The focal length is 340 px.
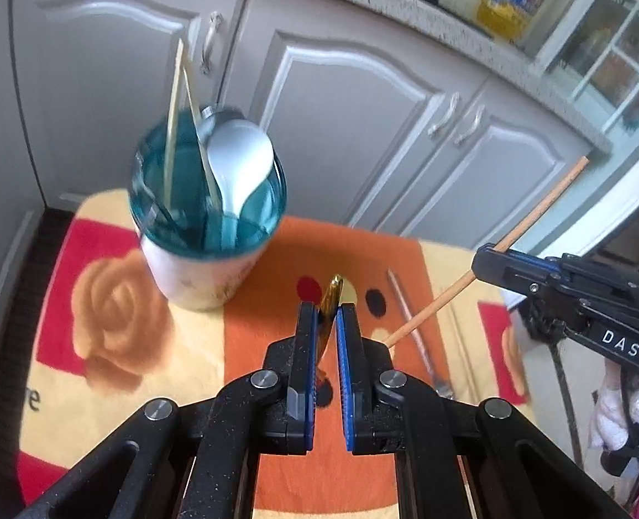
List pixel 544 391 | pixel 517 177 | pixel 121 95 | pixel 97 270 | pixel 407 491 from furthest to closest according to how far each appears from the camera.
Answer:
pixel 544 391
pixel 517 177
pixel 121 95
pixel 97 270
pixel 407 491

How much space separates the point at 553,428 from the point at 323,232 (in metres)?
1.29

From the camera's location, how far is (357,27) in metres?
0.44

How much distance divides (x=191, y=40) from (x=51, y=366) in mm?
490

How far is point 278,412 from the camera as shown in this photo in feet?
0.25

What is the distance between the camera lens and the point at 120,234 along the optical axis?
0.31m

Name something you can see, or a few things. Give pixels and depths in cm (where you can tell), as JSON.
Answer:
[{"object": "holder cup", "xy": [202, 259], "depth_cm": 21.5}, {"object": "white spoon", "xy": [241, 160], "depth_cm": 26.1}, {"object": "fork", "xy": [418, 331]}, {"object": "gold-coloured utensil", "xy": [330, 295]}, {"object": "orange mat", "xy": [274, 259], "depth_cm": 37.2}]

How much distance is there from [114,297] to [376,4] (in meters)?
0.50

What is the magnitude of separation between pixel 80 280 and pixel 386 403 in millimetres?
314

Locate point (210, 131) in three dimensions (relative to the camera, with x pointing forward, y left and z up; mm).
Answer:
(243, 85, 98)

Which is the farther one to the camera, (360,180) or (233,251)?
(360,180)

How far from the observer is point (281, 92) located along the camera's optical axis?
535 millimetres

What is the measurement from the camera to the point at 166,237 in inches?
8.50

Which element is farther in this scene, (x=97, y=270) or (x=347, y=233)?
(x=347, y=233)

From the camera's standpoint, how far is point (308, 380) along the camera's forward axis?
0.278 ft

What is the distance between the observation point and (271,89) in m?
0.53

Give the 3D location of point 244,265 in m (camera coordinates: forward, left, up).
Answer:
(0.250, 0.056, -0.004)

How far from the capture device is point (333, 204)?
79.5 cm
